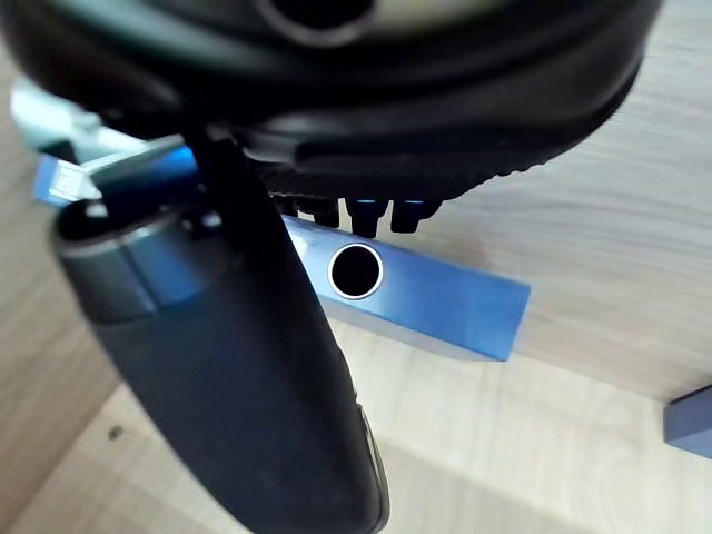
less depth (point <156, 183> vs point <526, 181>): point <156, 183>
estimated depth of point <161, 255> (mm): 43
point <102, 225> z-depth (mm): 44
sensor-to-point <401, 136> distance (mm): 51
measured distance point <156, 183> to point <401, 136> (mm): 35
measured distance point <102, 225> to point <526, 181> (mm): 224
